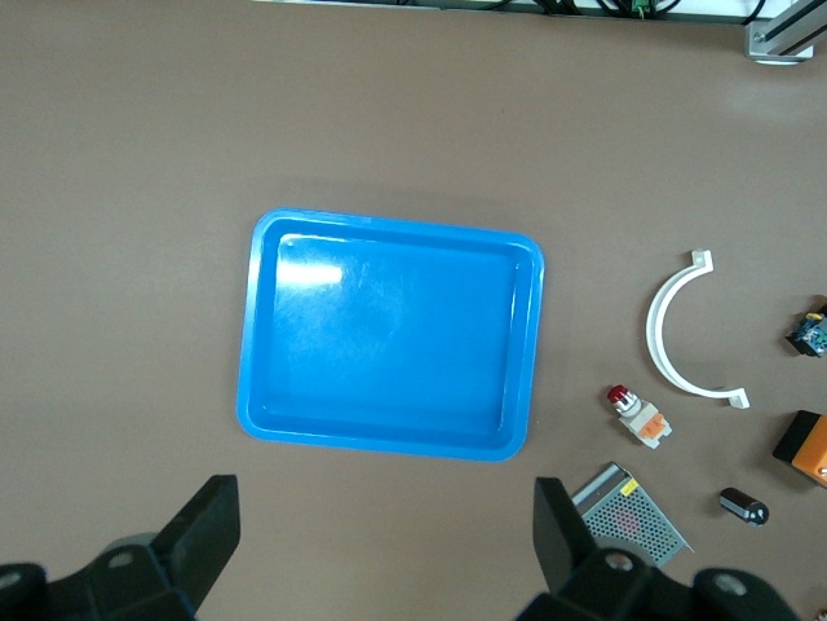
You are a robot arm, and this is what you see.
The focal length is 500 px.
The span of the blue tray from edge to edge is 0.332 m.
The tiny black cylindrical capacitor lies at roughly 0.578 m from the camera.
